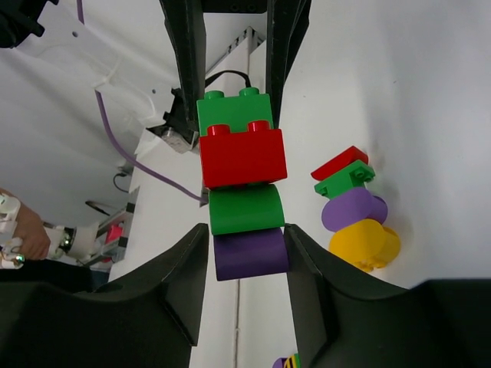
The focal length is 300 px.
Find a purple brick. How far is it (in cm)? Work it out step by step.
Pixel: (355, 206)
Endpoints: (322, 213), (384, 203)
Size in the image = √((384 - 322)² + (213 - 203)²) = 63 px
Real size ≈ 6.6 cm
Distance = focal length · real size / size in the image = 300 · 6.6 / 63 = 31.4 cm
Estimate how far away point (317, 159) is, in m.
0.42
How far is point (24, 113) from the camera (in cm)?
109.5
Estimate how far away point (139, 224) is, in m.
0.85
